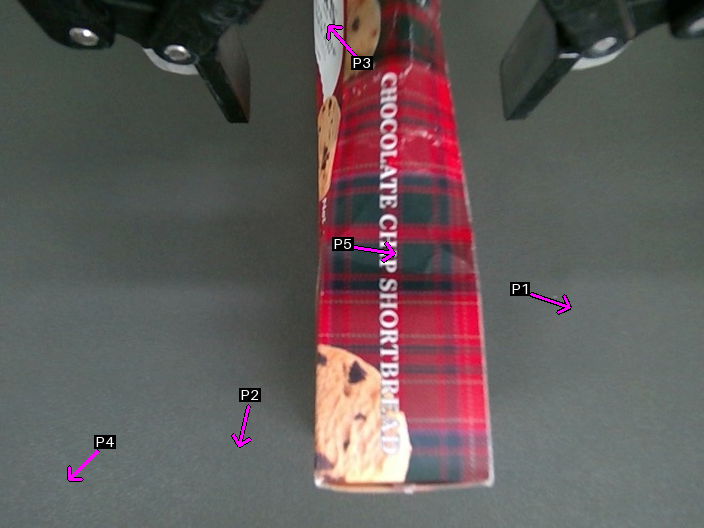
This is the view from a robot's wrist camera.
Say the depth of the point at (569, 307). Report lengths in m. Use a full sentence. The camera is separated from the point at (569, 307) by 0.184 metres.
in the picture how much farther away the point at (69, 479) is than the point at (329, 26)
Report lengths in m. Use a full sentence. With the point at (329, 26) set to zero depth, the point at (69, 479) sits at 0.033 metres.
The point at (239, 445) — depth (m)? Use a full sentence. Seen from the camera, the point at (239, 445) lies at a depth of 0.175 metres.
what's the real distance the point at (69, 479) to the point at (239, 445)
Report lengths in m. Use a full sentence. Measured in 3D, the distance from the point at (69, 479) to the point at (239, 445) is 0.069 metres.
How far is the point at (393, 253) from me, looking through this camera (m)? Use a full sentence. The scene depth at the point at (393, 253) is 0.107 metres.
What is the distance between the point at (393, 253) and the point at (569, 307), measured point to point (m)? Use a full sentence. Between the point at (393, 253) and the point at (569, 307), the distance is 0.114 metres.
